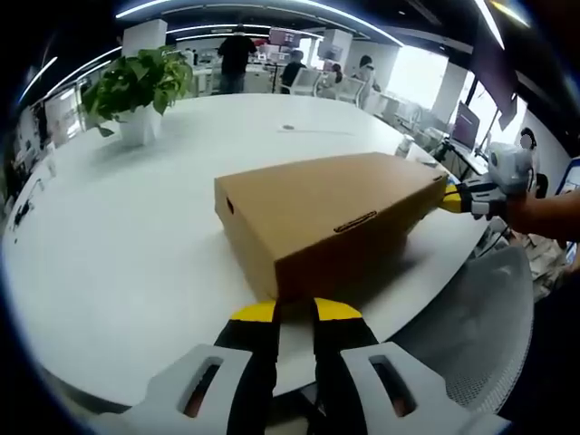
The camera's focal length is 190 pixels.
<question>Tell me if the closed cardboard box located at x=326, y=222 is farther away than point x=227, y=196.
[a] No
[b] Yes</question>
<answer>[a] No</answer>
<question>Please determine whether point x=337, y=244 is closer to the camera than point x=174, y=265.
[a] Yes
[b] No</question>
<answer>[a] Yes</answer>
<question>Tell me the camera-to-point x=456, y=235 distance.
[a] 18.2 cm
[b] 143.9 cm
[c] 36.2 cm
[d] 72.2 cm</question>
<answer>[c] 36.2 cm</answer>
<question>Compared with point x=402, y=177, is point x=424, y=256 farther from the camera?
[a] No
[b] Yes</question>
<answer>[b] Yes</answer>
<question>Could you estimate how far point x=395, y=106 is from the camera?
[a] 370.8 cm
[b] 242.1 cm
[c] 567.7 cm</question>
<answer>[a] 370.8 cm</answer>
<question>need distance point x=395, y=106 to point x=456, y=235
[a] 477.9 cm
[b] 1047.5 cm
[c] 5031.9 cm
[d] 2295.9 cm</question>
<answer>[a] 477.9 cm</answer>
